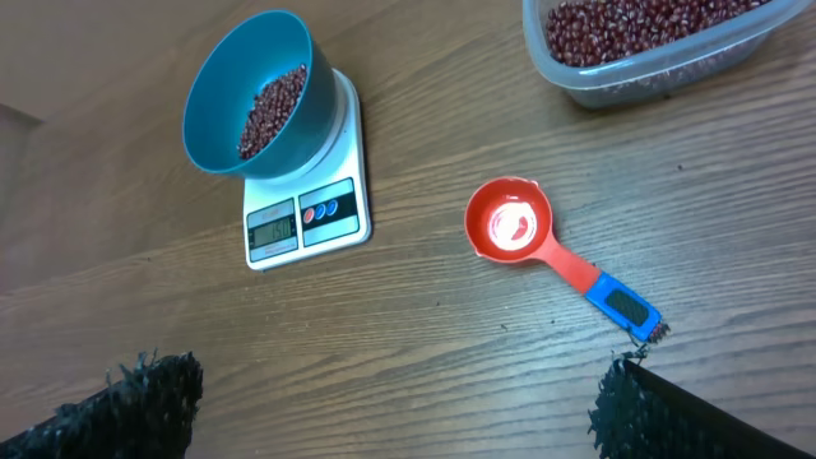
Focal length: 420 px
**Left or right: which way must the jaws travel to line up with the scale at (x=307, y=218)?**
left

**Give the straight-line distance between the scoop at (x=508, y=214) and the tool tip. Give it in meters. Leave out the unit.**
0.243

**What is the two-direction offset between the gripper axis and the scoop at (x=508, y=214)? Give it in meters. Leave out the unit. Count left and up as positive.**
(-0.078, -0.053)

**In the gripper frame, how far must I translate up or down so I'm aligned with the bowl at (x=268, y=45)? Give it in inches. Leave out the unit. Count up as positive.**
2.6

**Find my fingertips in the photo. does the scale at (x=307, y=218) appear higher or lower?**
higher

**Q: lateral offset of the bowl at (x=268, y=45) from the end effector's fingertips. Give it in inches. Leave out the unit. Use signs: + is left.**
5.7

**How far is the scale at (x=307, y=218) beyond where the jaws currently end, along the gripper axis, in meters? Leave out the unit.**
0.310

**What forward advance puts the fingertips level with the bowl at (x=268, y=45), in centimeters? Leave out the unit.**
39.8

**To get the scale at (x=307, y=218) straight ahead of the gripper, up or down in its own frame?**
down

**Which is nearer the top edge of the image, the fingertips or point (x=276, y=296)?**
point (x=276, y=296)

